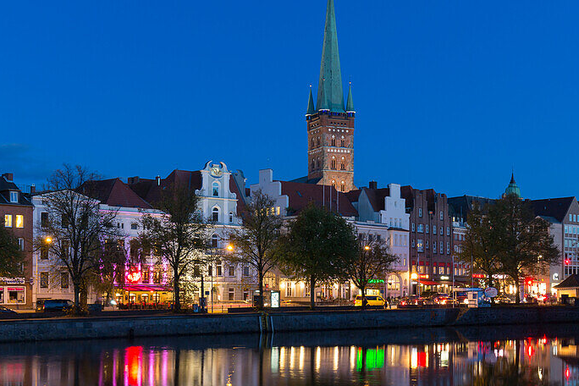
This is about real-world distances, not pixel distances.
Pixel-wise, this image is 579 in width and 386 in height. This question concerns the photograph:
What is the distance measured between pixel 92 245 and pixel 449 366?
122 ft

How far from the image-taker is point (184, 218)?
76.5 m

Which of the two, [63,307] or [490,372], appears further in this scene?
[63,307]

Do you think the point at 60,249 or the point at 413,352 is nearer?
the point at 413,352

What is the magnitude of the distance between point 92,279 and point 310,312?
19.3 meters

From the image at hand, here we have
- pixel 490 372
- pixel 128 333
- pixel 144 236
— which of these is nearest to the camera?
pixel 490 372

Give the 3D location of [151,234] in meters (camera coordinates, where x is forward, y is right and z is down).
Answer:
(78.49, -12.41, 3.71)

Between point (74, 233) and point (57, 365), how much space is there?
89.8 feet

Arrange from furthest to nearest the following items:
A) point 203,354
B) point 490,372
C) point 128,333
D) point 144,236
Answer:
1. point 144,236
2. point 128,333
3. point 203,354
4. point 490,372

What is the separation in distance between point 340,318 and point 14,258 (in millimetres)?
27764

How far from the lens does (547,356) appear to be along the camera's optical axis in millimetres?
56198

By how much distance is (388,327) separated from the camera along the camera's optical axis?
79.2m

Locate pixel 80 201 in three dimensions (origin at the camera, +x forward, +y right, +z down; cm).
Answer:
(7523, -1786, 72)

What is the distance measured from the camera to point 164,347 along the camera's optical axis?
57586mm

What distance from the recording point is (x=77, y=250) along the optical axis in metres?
70.7

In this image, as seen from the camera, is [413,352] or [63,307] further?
[63,307]

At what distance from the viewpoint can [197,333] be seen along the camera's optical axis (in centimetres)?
6707

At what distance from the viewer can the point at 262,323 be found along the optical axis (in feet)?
229

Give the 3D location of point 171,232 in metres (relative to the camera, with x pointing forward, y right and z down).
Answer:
(76.68, -10.35, 3.48)

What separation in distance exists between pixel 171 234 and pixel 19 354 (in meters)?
26.2

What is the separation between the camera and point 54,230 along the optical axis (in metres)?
75.6

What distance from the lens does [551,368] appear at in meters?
47.8

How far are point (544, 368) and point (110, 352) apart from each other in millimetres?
25723
